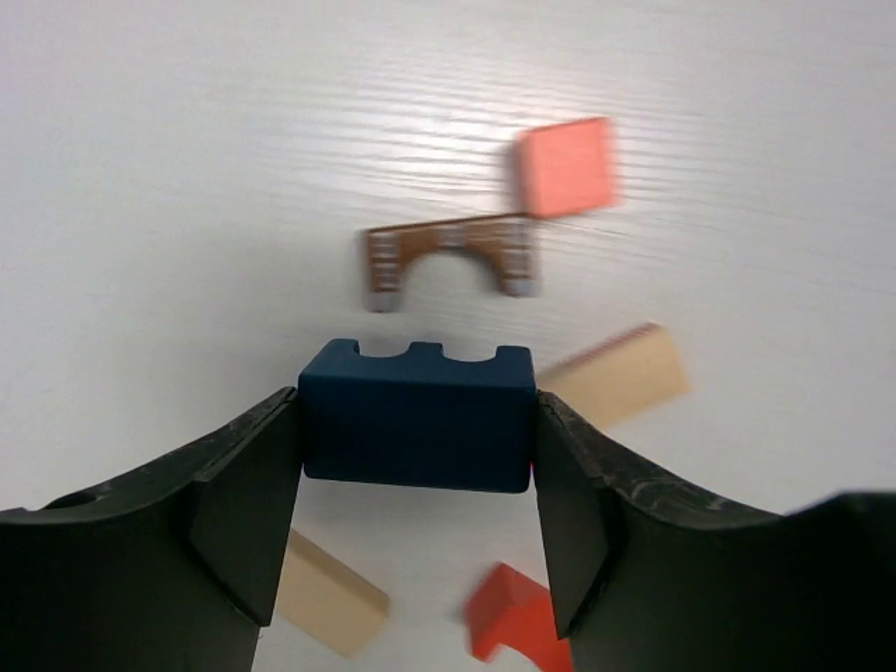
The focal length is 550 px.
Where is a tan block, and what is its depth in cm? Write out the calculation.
Pixel: (331, 602)
Endpoints: (301, 628), (345, 566)
Size in the image = sqrt((345 - 301)^2 + (628 - 566)^2) = 76 px
Real size: about 3.1 cm
Distance = focal length * real size / size in the image = 550 * 3.1 / 76 = 22.4 cm
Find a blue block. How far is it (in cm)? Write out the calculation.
Pixel: (424, 419)
Endpoints: (303, 410), (533, 420)
Size in the image = sqrt((533 - 303)^2 + (420 - 410)^2) = 230 px
Real size: about 5.7 cm
Distance = focal length * real size / size in the image = 550 * 5.7 / 230 = 13.6 cm
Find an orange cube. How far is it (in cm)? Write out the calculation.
Pixel: (567, 174)
Endpoints: (521, 176), (612, 161)
Size in the image = sqrt((612 - 521)^2 + (176 - 161)^2) = 92 px
Real size: about 3.1 cm
Distance = focal length * real size / size in the image = 550 * 3.1 / 92 = 18.5 cm
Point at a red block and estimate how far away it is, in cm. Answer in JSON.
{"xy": [508, 612], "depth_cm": 22.5}
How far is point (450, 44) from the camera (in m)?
0.20
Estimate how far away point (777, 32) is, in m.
0.21
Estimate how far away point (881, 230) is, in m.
0.22
